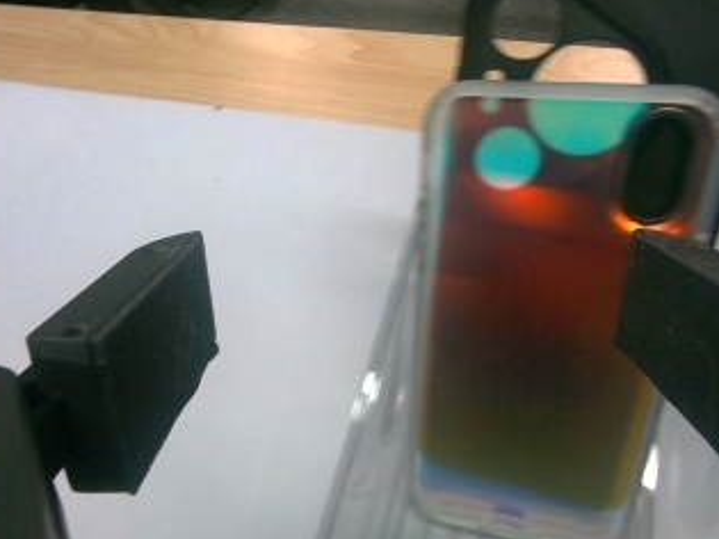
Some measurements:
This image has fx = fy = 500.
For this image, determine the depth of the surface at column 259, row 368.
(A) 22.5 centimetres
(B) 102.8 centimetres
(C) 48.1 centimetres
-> (A)
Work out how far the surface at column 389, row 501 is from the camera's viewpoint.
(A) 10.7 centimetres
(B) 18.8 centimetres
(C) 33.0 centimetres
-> (B)
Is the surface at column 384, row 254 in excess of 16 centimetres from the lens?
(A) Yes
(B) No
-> (A)
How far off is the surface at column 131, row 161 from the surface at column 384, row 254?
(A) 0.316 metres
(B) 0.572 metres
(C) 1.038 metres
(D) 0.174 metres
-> (D)
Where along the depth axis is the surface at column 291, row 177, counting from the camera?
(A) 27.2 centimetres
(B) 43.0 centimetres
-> (A)
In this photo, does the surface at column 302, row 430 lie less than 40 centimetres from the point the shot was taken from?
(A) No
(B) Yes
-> (B)
